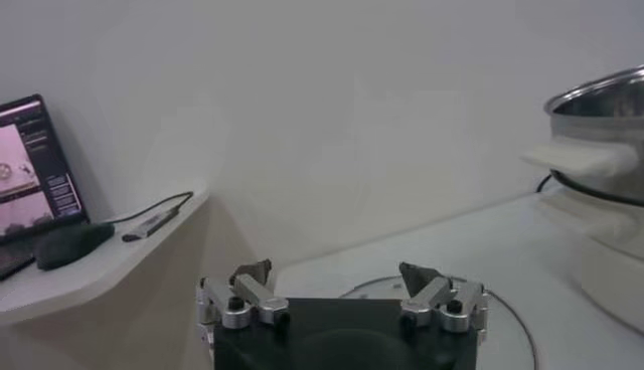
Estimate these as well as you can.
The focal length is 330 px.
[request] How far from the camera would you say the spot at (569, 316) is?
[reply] About 36.4 cm from the camera.
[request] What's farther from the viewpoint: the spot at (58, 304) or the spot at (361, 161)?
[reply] That would be the spot at (361, 161).
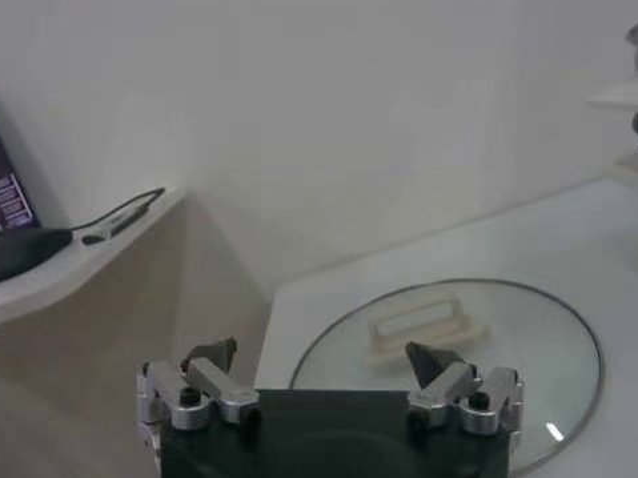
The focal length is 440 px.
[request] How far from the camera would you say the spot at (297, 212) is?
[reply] About 67.2 cm from the camera.
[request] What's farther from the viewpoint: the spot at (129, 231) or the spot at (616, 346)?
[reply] That would be the spot at (129, 231).
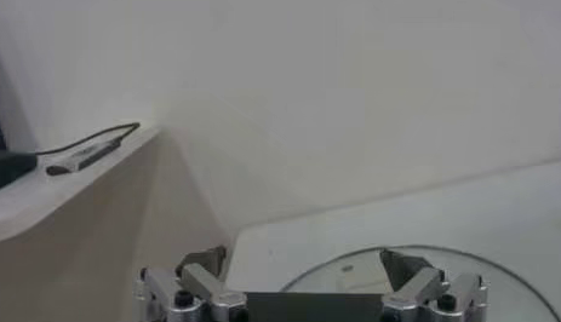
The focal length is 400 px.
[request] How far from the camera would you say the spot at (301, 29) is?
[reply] About 56.6 cm from the camera.
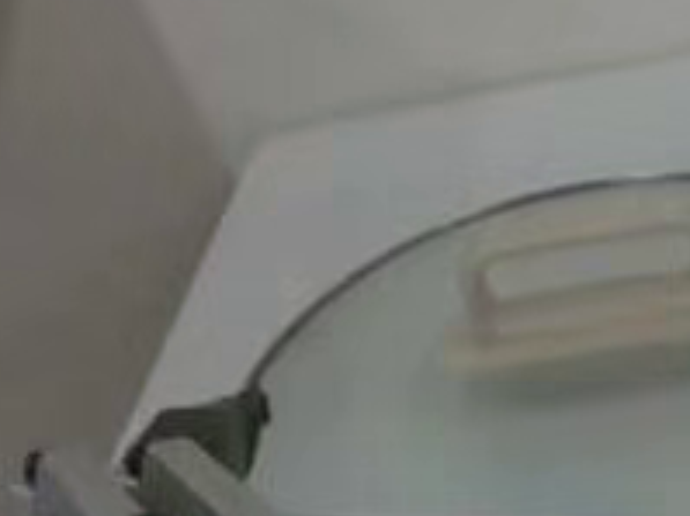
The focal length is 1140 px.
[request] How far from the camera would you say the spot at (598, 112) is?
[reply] About 58.3 cm from the camera.
